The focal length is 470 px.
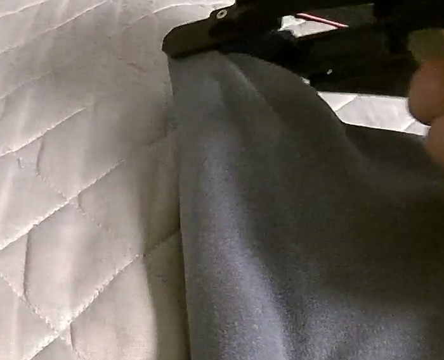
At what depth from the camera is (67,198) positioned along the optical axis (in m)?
0.202

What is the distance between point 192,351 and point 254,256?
0.041 m

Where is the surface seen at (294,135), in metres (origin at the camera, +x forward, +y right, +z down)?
(0.201, 0.031, -0.020)

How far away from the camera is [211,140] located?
0.197m

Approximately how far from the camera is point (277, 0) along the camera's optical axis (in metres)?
0.184

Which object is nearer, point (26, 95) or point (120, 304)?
point (120, 304)

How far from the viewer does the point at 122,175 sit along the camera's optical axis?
8.59 inches

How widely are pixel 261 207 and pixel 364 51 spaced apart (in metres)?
0.091

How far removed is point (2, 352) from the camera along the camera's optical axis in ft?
0.485

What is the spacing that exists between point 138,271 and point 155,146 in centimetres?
7.3

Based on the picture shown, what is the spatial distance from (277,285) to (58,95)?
16.1 centimetres

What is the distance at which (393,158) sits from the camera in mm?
205

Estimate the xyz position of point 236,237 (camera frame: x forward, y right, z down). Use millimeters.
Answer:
(171, 5, 21)

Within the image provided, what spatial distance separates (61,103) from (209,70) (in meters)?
0.082

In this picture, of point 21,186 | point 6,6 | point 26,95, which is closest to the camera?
point 21,186

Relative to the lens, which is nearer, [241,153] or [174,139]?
[241,153]

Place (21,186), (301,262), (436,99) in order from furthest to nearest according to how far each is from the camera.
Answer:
(21,186)
(301,262)
(436,99)

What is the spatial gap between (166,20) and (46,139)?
0.476 feet

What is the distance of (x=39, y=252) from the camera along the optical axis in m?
0.180

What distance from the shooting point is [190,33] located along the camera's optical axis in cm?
22.4

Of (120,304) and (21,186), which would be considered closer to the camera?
(120,304)

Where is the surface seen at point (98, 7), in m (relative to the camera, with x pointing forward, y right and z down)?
(0.317, -0.085, -0.126)

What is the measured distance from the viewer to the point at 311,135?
202mm
